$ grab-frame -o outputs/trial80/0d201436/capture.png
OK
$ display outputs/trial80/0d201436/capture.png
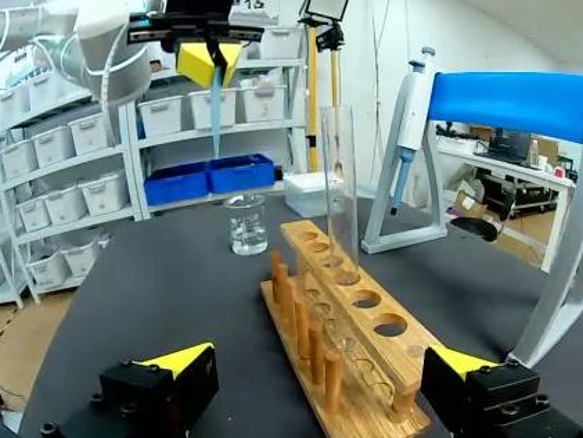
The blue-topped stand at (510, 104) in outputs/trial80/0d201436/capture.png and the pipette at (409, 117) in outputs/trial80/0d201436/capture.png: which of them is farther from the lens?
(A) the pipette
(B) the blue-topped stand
(A) the pipette
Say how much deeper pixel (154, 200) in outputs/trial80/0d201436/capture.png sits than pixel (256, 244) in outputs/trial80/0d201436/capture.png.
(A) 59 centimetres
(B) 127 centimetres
(B) 127 centimetres
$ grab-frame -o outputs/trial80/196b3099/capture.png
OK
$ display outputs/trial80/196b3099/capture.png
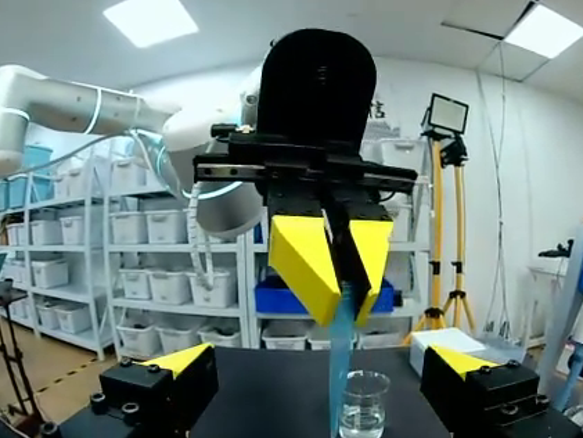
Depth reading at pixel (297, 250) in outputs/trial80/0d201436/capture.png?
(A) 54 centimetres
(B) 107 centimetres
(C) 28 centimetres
(C) 28 centimetres
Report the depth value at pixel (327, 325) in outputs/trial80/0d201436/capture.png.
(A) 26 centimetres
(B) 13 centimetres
(A) 26 centimetres
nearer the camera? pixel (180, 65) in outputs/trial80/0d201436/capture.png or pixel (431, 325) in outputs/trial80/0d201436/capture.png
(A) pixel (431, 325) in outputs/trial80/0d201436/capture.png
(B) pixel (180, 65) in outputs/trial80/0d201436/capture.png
(B) pixel (180, 65) in outputs/trial80/0d201436/capture.png
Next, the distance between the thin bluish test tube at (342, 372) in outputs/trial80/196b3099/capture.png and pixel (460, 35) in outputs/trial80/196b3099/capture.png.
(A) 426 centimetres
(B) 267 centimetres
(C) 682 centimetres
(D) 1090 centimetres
(B) 267 centimetres
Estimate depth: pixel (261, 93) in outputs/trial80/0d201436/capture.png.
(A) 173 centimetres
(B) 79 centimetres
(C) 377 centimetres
(A) 173 centimetres
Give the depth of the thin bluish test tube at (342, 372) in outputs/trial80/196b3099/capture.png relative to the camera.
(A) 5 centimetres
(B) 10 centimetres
(B) 10 centimetres
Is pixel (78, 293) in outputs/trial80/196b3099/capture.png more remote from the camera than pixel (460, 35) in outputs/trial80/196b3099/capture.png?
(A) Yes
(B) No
(A) Yes
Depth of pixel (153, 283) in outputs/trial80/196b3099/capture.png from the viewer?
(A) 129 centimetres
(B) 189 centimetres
(B) 189 centimetres
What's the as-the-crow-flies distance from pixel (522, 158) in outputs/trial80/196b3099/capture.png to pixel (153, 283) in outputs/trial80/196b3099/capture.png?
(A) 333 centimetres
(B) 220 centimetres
(A) 333 centimetres
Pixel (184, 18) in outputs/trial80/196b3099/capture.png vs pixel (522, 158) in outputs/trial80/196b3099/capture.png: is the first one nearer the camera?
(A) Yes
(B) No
(A) Yes
